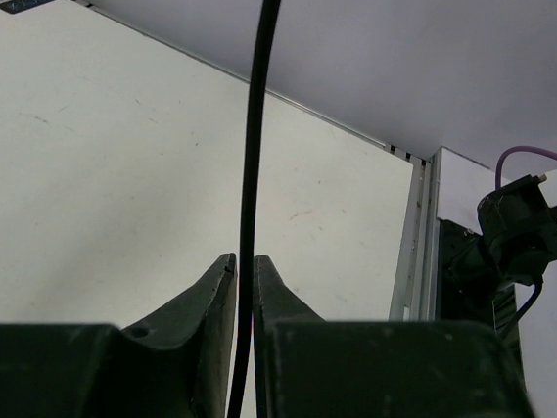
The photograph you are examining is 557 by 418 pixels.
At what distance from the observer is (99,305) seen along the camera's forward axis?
13.08 inches

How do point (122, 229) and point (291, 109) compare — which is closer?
point (122, 229)

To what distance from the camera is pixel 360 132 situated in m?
0.70

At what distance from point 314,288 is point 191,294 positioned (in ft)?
1.10

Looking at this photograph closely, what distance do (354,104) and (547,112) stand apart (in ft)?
0.96

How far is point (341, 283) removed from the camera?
1.438 feet

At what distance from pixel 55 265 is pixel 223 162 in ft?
0.79

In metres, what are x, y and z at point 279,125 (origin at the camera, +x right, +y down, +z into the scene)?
(0.001, -0.128, 0.598)

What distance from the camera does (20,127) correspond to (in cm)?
43.2

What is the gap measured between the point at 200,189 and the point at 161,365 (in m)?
0.42

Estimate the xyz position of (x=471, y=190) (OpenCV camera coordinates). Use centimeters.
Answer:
(31.4, -3.0, 64.2)

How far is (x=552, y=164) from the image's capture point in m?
0.67

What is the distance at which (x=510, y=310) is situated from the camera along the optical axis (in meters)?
0.49

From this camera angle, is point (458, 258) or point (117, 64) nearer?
point (458, 258)

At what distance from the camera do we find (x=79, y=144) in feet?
1.46

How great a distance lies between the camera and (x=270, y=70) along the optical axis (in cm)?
69.1

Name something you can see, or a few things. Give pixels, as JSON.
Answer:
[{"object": "thin black cable", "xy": [254, 128]}]

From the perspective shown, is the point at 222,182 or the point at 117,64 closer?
the point at 222,182
